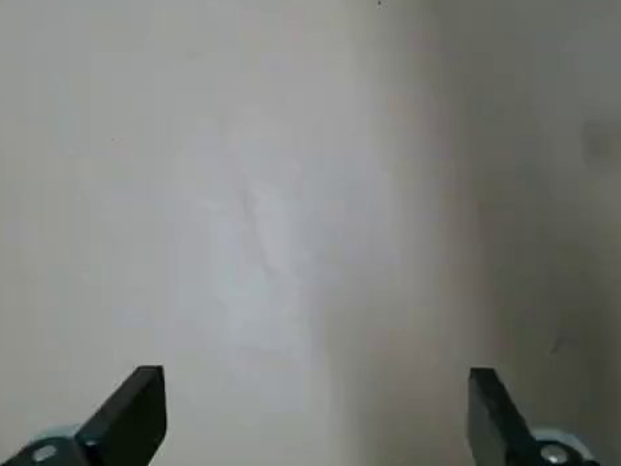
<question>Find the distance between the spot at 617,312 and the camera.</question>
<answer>About 20.4 inches from the camera.</answer>
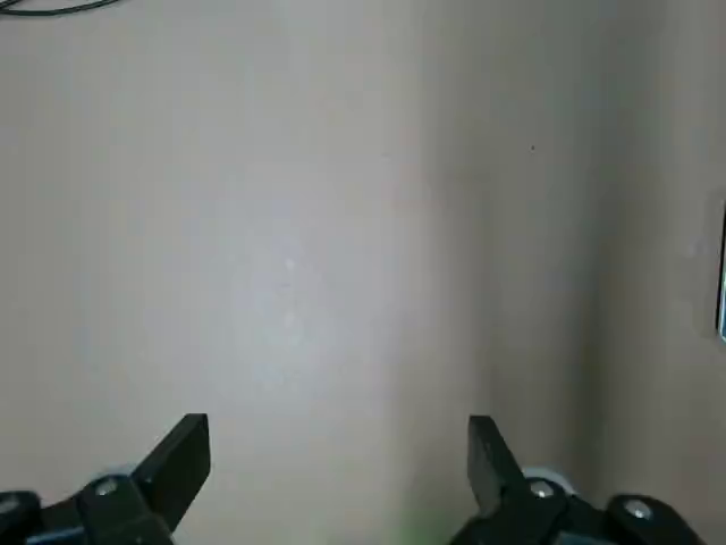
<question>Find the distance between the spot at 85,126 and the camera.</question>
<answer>About 22.2 inches from the camera.</answer>
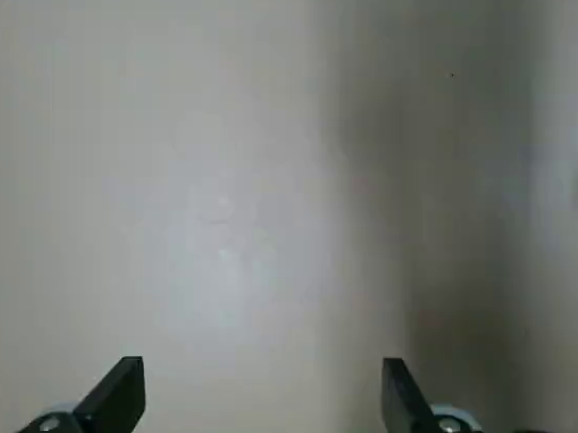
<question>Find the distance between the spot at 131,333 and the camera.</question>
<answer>About 24.0 inches from the camera.</answer>
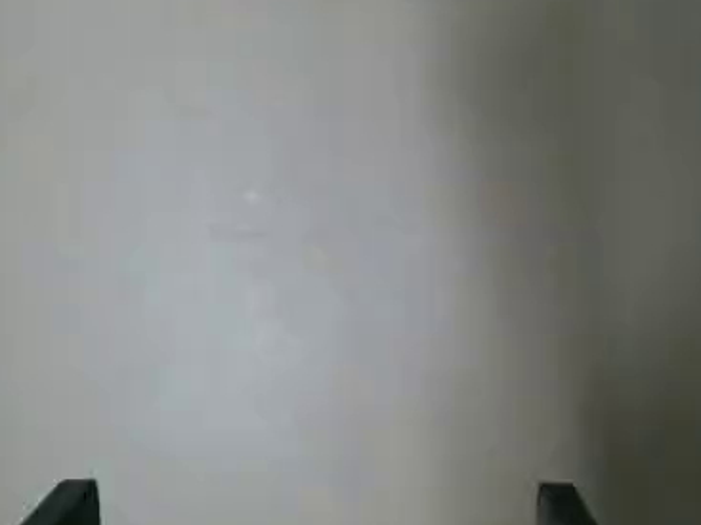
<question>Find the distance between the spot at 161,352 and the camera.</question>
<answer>About 23.9 inches from the camera.</answer>
